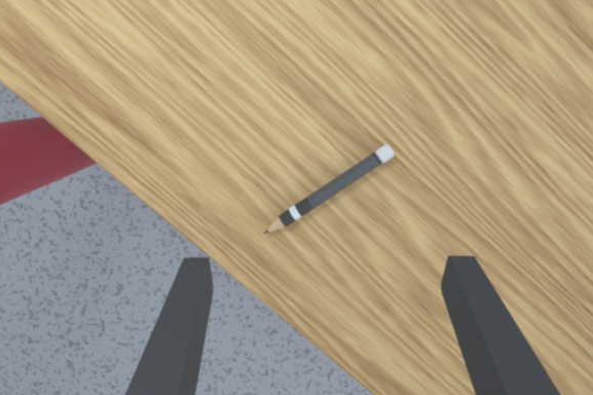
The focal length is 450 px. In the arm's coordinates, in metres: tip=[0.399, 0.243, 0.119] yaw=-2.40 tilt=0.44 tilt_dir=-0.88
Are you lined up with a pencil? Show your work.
Pencil: pixel (332, 188)
Going straight down, the gripper lands at: (303, 169)
Offset right in the picture ≈ 0.018 m
Offset up in the picture ≈ -0.011 m
Picture right, in the arm's axes = (cos(yaw), sin(yaw)) = (cos(-2.40), sin(-2.40)) = (-0.737, -0.675)
Picture up, in the arm's axes = (-sin(yaw), cos(yaw)) = (0.675, -0.737)
Move = offset right × picture right + offset up × picture up = 0.018 × (-0.737, -0.675) + (-0.011) × (0.675, -0.737) = (-0.021, -0.004) m
Goal = tip + move = (0.399, 0.243) + (-0.021, -0.004) = (0.378, 0.239) m
Distance to move = √((-0.021)² + (-0.004)²) = 0.021 m
Lined up (within 0.02 m)? 0.021 ≥ 0.02, so no
